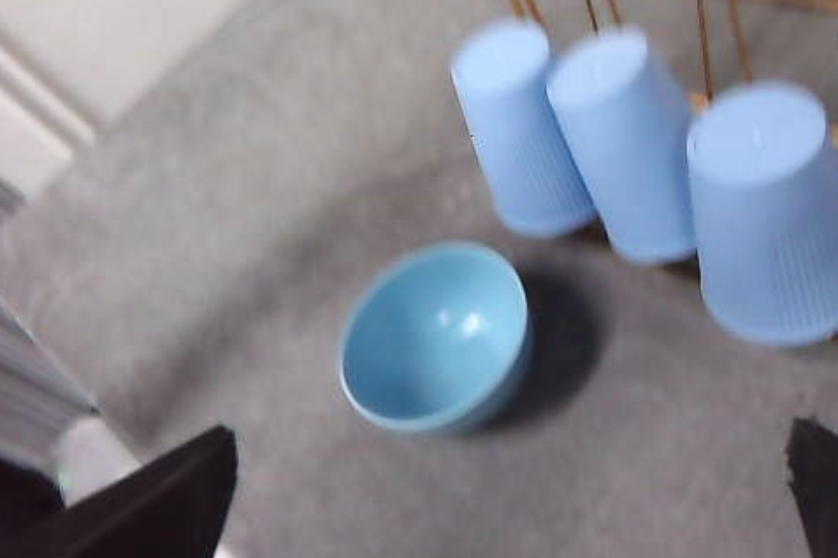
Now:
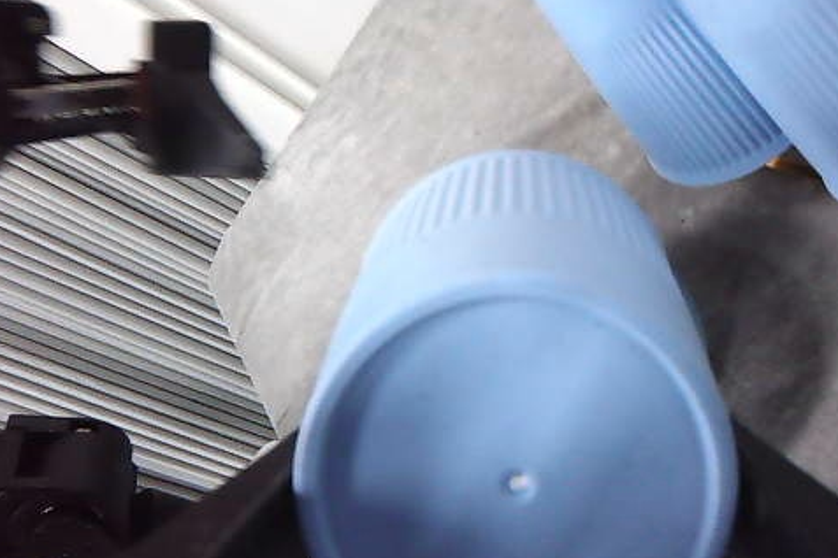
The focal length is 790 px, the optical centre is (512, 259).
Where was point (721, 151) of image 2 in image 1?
[551, 214]
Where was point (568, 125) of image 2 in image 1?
[410, 180]
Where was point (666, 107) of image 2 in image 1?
[527, 182]
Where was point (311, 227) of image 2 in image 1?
[127, 231]
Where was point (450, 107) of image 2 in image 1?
[292, 149]
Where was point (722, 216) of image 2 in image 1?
[533, 257]
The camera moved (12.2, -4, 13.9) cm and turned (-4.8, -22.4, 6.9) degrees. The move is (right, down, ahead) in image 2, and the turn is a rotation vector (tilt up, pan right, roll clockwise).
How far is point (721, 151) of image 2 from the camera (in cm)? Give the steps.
Match in image 1: (551, 214)
Lens distortion: small
Without the rotation = (551, 214) rotated by (4.8, 22.4, -6.9) degrees = (874, 113)
Disparity in x = 874 − 721 = 153 px
Pixels from centre = 874 − 512 = 362 px
Depth = (focal length × move right − pixels from centre × move ahead) / disparity = (790 × 12.2 − 362 × 13.9) / 153 = (9638 − 5031.8) / 153 = 4606.2 / 153 = 30.1 cm
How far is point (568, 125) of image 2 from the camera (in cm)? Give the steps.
Match in image 1: (410, 180)
Lens distortion: small
Without the rotation = (410, 180) rotated by (4.8, 22.4, -6.9) degrees = (711, 103)
Disparity in x = 711 − 568 = 143 px
Pixels from centre = 711 − 512 = 199 px
Depth = (focal length × move right − pixels from centre × move ahead) / disparity = (790 × 12.2 − 199 × 13.9) / 143 = (9638 − 2766.1) / 143 = 6871.9 / 143 = 48.1 cm
